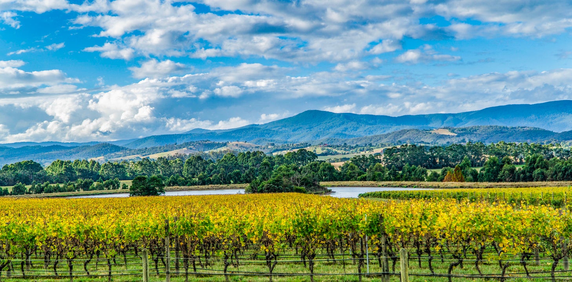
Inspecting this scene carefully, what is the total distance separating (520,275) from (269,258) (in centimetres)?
886

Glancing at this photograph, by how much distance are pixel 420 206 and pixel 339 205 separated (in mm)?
5163

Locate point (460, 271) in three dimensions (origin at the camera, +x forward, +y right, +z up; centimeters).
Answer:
(1520, 628, -470)

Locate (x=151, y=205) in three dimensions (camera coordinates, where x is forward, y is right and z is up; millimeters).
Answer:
(30266, -9660, -4640)

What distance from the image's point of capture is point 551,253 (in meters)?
13.6

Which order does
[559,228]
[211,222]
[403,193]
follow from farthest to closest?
[403,193]
[211,222]
[559,228]

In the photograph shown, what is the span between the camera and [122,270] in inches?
648

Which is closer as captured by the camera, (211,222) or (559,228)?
(559,228)

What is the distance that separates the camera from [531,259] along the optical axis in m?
14.3

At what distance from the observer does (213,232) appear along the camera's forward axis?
1598 centimetres

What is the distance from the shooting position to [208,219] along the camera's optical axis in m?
16.0

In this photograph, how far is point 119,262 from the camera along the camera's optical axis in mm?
19375

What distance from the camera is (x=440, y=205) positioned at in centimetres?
1616

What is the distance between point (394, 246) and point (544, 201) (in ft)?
96.1

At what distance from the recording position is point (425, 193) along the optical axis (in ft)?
178

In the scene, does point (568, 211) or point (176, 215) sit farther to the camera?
point (176, 215)

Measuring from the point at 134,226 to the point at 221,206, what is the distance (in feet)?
28.4

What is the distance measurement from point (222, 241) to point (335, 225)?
15.7 feet

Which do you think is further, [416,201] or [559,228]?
[416,201]

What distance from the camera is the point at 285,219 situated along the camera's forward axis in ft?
50.7

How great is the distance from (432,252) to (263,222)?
254 inches

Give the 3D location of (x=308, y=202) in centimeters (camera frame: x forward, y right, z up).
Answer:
(2502, 136, -365)

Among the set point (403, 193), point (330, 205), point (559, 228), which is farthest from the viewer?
point (403, 193)
